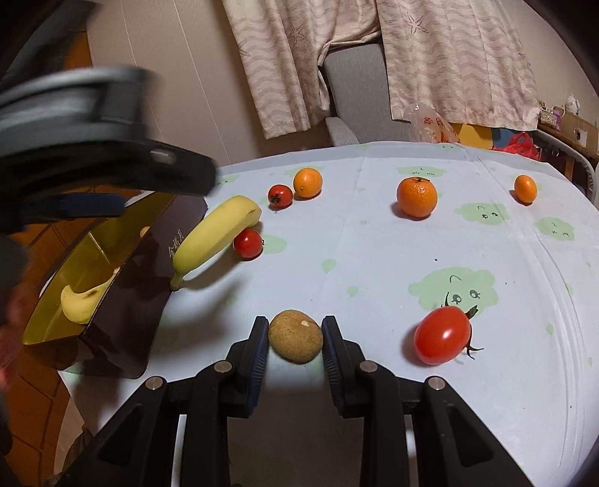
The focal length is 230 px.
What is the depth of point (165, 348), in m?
0.142
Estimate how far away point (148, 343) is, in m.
0.142
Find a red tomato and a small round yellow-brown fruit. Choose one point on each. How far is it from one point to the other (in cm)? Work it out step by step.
Red tomato: pixel (279, 195), depth ~ 25.4 cm
Small round yellow-brown fruit: pixel (294, 335), depth ~ 11.0 cm
Difference across the image ~ 11.3 cm
Depth difference = 25.4 - 11.0 = 14.4 cm
Straight-line distance = sqrt(difference across the image**2 + depth difference**2) = sqrt(11.3**2 + 14.4**2) = 18.3 cm
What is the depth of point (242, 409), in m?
0.064
